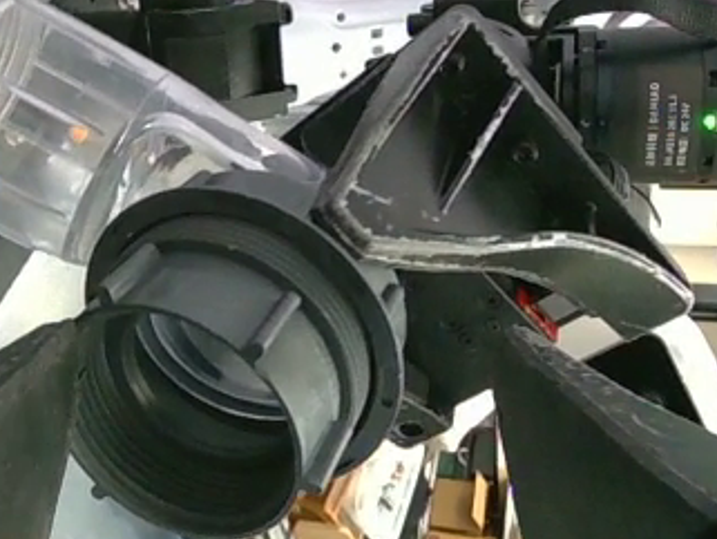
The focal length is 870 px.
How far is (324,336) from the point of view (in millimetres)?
157

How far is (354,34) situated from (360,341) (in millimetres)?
383

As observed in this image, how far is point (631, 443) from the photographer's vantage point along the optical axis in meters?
0.093

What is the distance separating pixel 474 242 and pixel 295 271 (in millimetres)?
51

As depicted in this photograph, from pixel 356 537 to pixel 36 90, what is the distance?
2659mm

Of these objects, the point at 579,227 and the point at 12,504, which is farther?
the point at 579,227

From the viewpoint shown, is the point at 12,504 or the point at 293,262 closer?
the point at 12,504

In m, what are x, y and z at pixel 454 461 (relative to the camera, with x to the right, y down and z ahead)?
(0.428, 0.867, 4.055)

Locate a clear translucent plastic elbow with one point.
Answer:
(10, 110)

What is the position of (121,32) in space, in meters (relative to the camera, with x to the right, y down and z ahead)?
(-0.139, -0.139, 0.496)

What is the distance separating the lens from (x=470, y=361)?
0.899ft

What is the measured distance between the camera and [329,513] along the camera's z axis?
261.9 cm

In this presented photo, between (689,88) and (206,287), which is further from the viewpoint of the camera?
(689,88)

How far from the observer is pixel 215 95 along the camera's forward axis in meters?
0.477

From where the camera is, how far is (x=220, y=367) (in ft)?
0.592

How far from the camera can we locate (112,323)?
0.543 ft

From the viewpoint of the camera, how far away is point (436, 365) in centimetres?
27.6

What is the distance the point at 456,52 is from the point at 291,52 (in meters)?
0.302
